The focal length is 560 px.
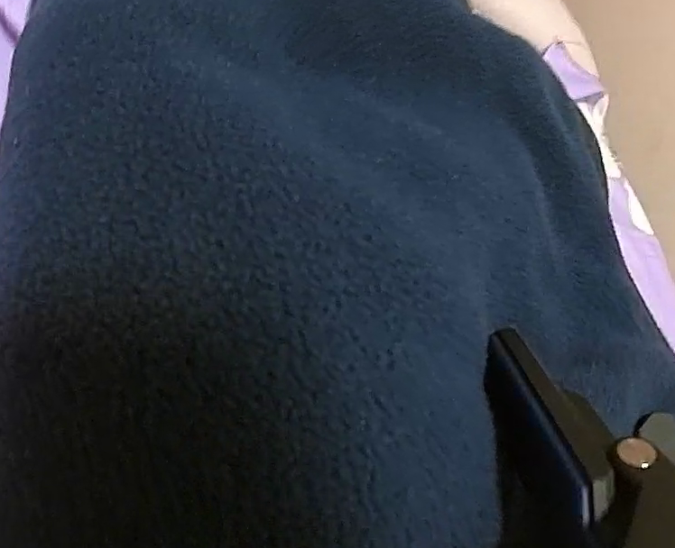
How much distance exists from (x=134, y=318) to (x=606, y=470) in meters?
0.072

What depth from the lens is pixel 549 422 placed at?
3.38 inches

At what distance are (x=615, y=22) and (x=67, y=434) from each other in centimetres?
121.2

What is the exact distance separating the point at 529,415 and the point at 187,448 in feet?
0.186

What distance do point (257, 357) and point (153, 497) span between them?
2.3cm

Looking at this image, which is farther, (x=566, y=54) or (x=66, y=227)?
(x=566, y=54)

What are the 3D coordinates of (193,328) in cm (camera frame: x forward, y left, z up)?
(6.9, 1.8, -0.7)

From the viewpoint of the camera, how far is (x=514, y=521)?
0.276 ft

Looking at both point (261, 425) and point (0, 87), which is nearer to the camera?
point (261, 425)

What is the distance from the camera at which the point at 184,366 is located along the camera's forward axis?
0.223 ft

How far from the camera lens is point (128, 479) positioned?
0.063 m

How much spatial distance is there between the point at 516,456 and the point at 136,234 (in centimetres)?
7.3

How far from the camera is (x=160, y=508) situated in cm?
6.3

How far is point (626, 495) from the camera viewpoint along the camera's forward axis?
0.072 metres

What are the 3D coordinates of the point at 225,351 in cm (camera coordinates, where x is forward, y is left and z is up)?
(7.0, 1.4, -1.0)

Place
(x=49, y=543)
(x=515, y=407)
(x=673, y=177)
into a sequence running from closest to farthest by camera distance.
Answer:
(x=49, y=543), (x=515, y=407), (x=673, y=177)

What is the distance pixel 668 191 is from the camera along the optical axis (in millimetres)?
852

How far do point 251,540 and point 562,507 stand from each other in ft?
0.155

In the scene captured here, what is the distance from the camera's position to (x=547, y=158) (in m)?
0.137

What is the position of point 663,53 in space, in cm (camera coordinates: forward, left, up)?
(87.0, -64.2, 39.7)

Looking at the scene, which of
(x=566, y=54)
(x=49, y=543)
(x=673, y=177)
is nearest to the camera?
(x=49, y=543)

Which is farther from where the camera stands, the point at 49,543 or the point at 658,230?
the point at 658,230

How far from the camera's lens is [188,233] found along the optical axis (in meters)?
0.073
